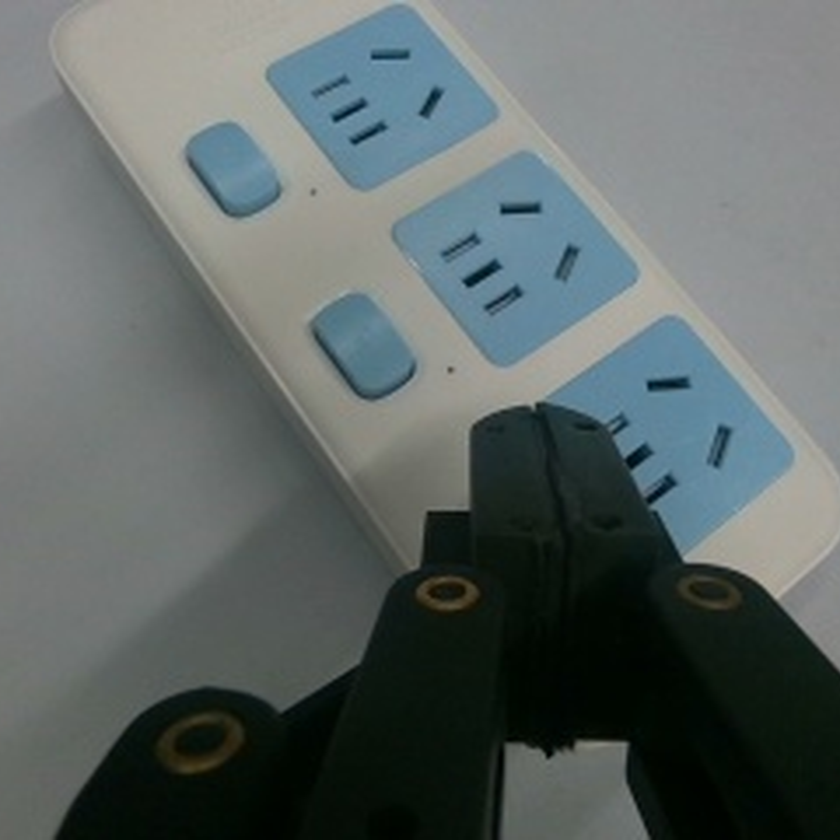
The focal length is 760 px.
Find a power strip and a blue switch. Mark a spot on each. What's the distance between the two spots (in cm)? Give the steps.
Power strip: at (439, 288), depth ≈ 13.7 cm
Blue switch: at (229, 159), depth ≈ 13.8 cm
Difference in the image plane ≈ 4.5 cm
Depth difference = 13.8 − 13.7 = 0.1 cm
Distance = √(difference in the image plane² + depth difference²) = √(4.5² + 0.1²) = 4.5 cm
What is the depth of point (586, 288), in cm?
13.9
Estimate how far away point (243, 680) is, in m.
0.140
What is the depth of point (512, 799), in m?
0.138
